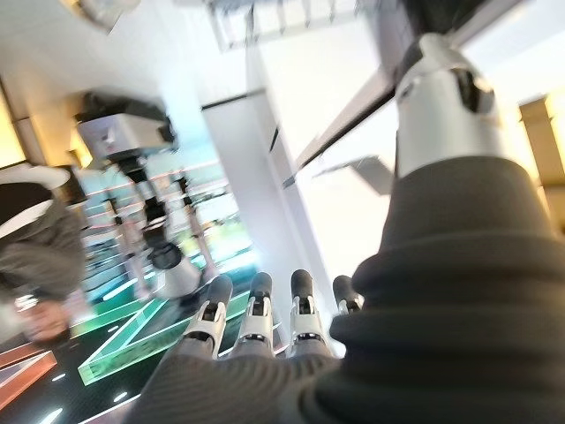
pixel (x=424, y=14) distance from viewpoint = 32.0 centimetres.
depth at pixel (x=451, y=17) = 29.1 centimetres.
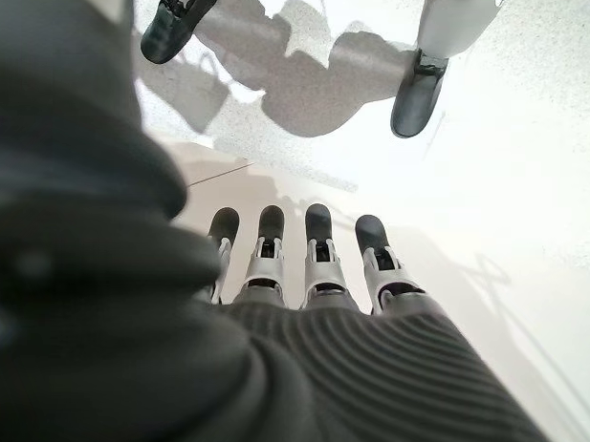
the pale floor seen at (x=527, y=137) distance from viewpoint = 50.2 centimetres.
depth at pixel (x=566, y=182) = 51.1 centimetres.
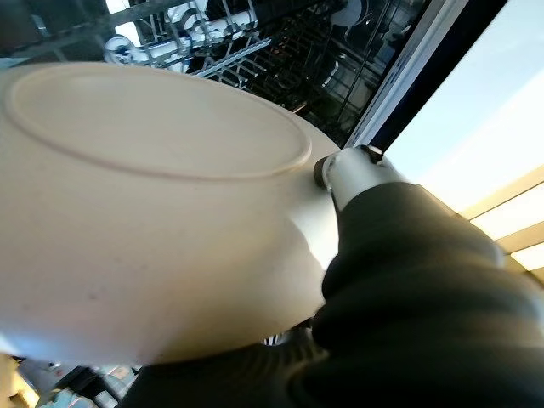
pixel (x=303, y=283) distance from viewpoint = 8.8 centimetres.
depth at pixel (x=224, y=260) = 7.7 centimetres.
